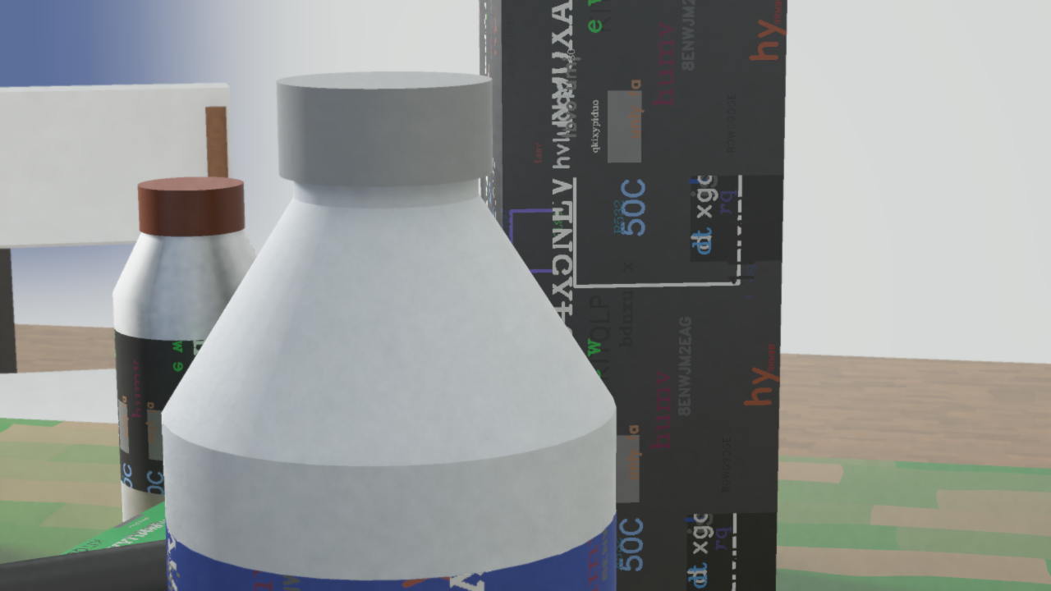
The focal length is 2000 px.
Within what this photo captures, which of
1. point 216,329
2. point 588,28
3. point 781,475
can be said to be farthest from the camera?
point 781,475

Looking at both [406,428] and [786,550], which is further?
[786,550]

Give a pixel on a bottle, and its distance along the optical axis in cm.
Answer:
(389, 375), 26.0 cm

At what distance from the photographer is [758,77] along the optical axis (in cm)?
42.9

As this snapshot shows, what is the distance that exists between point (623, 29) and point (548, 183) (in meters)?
0.036

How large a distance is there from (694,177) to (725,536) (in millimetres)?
81

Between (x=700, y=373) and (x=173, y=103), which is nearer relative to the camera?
(x=700, y=373)

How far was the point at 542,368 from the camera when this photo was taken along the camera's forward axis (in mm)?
270

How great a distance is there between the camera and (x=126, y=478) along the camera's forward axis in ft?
1.885

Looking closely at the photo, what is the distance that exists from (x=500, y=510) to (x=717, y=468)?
189 mm

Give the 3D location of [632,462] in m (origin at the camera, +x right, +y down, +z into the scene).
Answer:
(0.024, 0.037, 0.443)

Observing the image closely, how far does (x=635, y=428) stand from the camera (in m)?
0.441

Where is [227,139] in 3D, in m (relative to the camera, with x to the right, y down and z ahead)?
(-0.404, -0.211, 2.716)

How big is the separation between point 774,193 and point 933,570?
6.19 inches

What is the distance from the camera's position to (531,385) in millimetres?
267

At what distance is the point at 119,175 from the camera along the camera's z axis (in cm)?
269.7

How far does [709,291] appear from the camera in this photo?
43.7 centimetres

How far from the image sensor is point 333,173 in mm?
267
